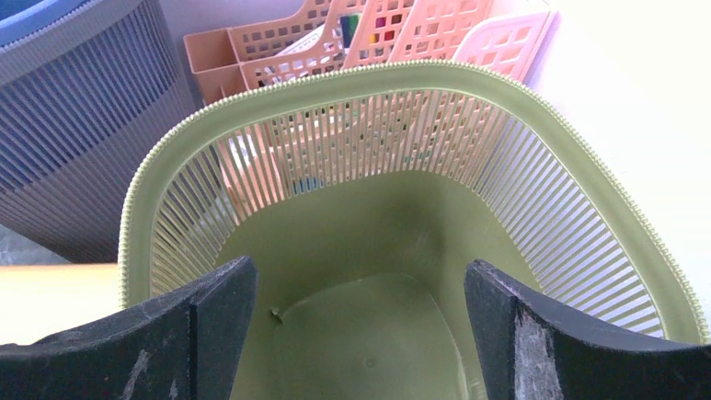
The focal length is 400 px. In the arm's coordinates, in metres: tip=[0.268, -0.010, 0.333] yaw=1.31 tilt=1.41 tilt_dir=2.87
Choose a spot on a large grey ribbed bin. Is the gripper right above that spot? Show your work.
Large grey ribbed bin: pixel (85, 96)
Spot straight below the gripper: (351, 392)
Offset right in the image: about -0.205 m
Offset up in the image: about 0.167 m
Image right, in the arm's axes = (cos(yaw), sin(yaw)) = (cos(1.31), sin(1.31)) = (0.258, 0.966)
Image up, in the arm's axes = (-sin(yaw), cos(yaw)) = (-0.966, 0.258)
Move = offset right * image right + offset up * image up = -0.205 * (0.258, 0.966) + 0.167 * (-0.966, 0.258) = (-0.214, -0.155) m
Goal = tip + move = (0.268, -0.010) + (-0.214, -0.155) = (0.054, -0.165) m
Length of the move = sqrt((-0.214)^2 + (-0.155)^2) = 0.264 m
Lined up (within 0.02 m)? 0.264 >= 0.02, so no
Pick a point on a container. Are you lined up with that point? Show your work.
Container: pixel (361, 239)
Spot straight below the gripper: (351, 392)
Offset right in the image: about 0.004 m
Offset up in the image: about 0.124 m
Image right, in the arm's axes = (cos(yaw), sin(yaw)) = (cos(1.31), sin(1.31)) = (0.258, 0.966)
Image up, in the arm's axes = (-sin(yaw), cos(yaw)) = (-0.966, 0.258)
Move = offset right * image right + offset up * image up = 0.004 * (0.258, 0.966) + 0.124 * (-0.966, 0.258) = (-0.119, 0.036) m
Goal = tip + move = (0.268, -0.010) + (-0.119, 0.036) = (0.149, 0.026) m
Length of the move = sqrt((-0.119)^2 + 0.036^2) = 0.124 m
Lined up (within 0.02 m)? 0.124 >= 0.02, so no
